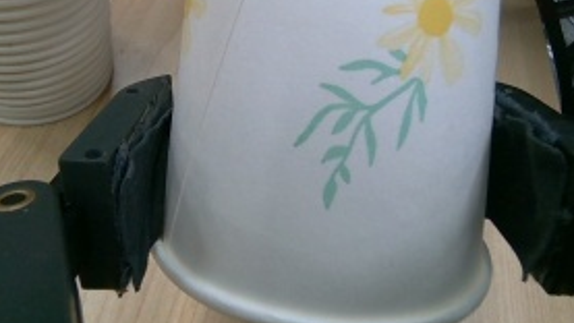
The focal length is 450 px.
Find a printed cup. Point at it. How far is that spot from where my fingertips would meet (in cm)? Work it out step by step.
Where the fingertips would meet: at (311, 109), depth ~ 11.2 cm
Printed cup: at (322, 241), depth ~ 7.0 cm
Forward = object depth - fingertip depth = 7.0 - 11.2 = -4.2 cm
Right of the fingertips ~ -0.2 cm
Down from the fingertips ~ 2.0 cm
Distance = sqrt(forward**2 + right**2 + down**2) = sqrt((-4.2)**2 + (-0.2)**2 + 2.0**2) = 4.7 cm
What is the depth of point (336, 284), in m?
0.071
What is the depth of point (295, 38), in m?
0.069
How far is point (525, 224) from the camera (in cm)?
8.0
